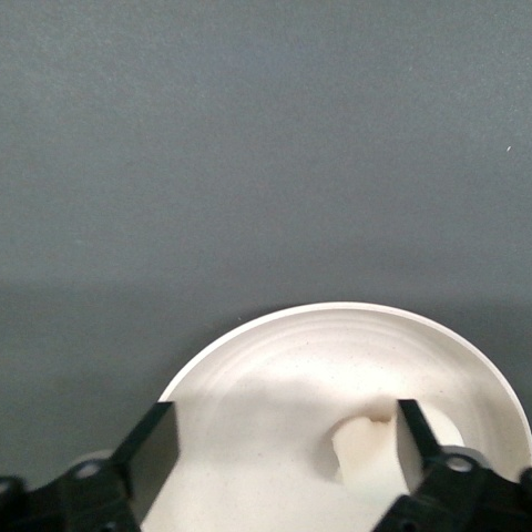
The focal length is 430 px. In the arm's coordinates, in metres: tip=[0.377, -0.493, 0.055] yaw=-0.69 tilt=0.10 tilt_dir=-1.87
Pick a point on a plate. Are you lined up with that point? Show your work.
Plate: pixel (288, 365)
Spot straight below the gripper: (290, 374)
Gap right in the image ≈ -0.001 m
Gap up in the image ≈ 0.006 m
Image right, in the arm's axes = (cos(yaw), sin(yaw)) = (cos(-0.69), sin(-0.69)) = (0.771, -0.637)
Image up, in the arm's axes = (-sin(yaw), cos(yaw)) = (0.637, 0.771)
Move = gap right * image right + gap up * image up = -0.001 * (0.771, -0.637) + 0.006 * (0.637, 0.771) = (0.003, 0.005) m
New position = tip + move = (0.377, -0.493) + (0.003, 0.005) = (0.380, -0.488) m
Distance to move = sqrt(0.003^2 + 0.005^2) = 0.006 m
Lined up (within 0.02 m)? 0.006 < 0.02, so yes
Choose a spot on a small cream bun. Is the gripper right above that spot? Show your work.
Small cream bun: pixel (364, 454)
Spot straight below the gripper: (290, 374)
Gap right in the image ≈ 0.036 m
Gap up in the image ≈ -0.037 m
Image right, in the arm's axes = (cos(yaw), sin(yaw)) = (cos(-0.69), sin(-0.69)) = (0.771, -0.637)
Image up, in the arm's axes = (-sin(yaw), cos(yaw)) = (0.637, 0.771)
Move = gap right * image right + gap up * image up = 0.036 * (0.771, -0.637) + (-0.037) * (0.637, 0.771) = (0.004, -0.051) m
New position = tip + move = (0.377, -0.493) + (0.004, -0.051) = (0.381, -0.544) m
Distance to move = sqrt(0.004^2 + (-0.051)^2) = 0.051 m
Lined up (within 0.02 m)? 0.051 >= 0.02, so no
